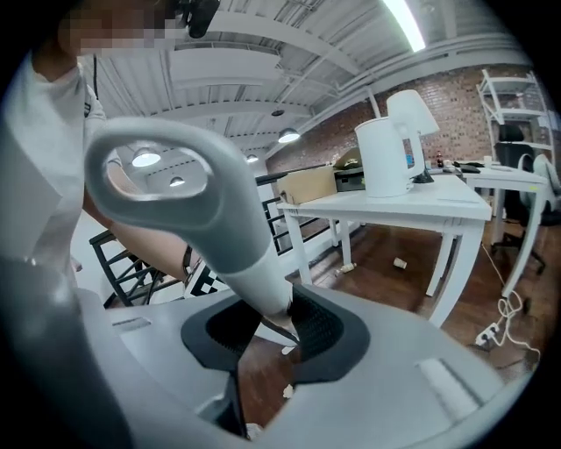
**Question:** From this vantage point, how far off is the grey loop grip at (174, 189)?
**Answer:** around 14.7 feet

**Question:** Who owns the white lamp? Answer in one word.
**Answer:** Unknown

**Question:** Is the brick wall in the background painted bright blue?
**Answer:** No, it's reddish-brown

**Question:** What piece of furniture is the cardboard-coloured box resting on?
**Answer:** A white table

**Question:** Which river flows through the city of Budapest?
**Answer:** The Danube flows through Budapest.

